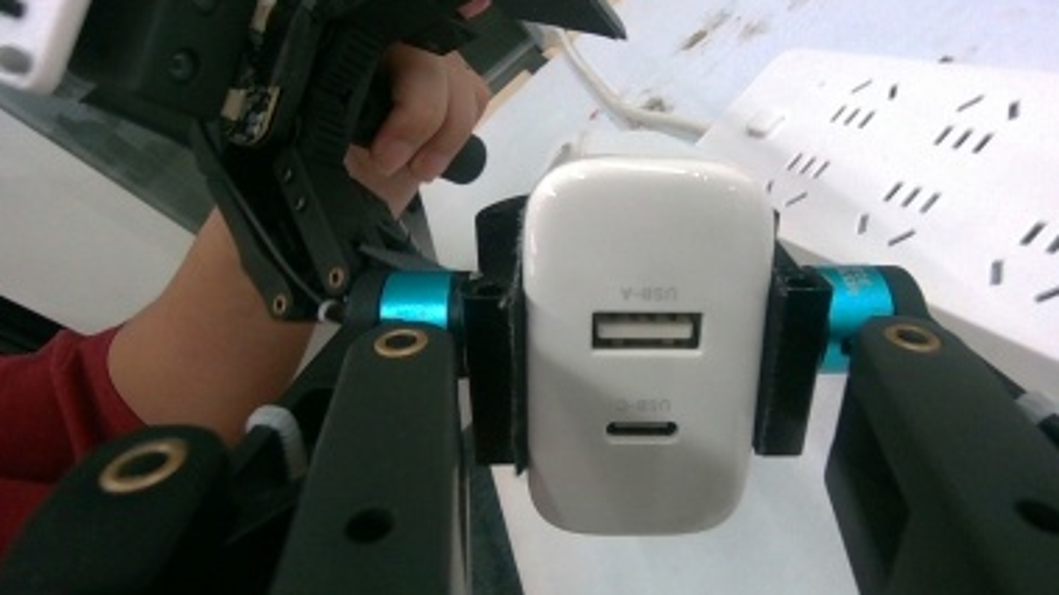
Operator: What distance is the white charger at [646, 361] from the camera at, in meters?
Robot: roughly 0.09 meters
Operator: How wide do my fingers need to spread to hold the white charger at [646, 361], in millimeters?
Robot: roughly 34 millimeters
